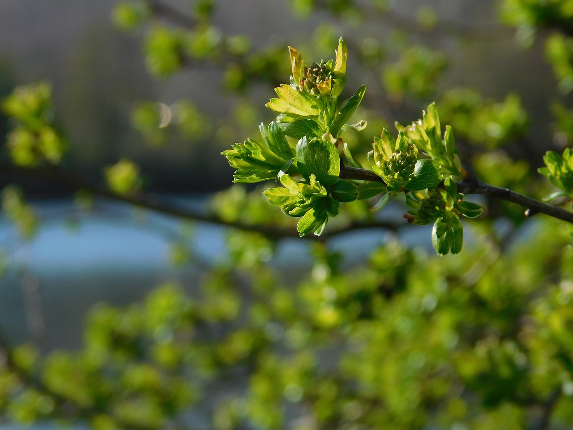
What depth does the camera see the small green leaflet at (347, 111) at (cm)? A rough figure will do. Approx. 21 centimeters.
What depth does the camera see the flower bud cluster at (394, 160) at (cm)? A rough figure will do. Approx. 21 centimeters.
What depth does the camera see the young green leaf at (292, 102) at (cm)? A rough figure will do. Approx. 21 centimeters.
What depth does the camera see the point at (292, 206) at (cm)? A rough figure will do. Approx. 21 centimeters.
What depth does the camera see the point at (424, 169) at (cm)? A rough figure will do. Approx. 21 centimeters.
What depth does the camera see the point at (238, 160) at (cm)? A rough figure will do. Approx. 21 centimeters.
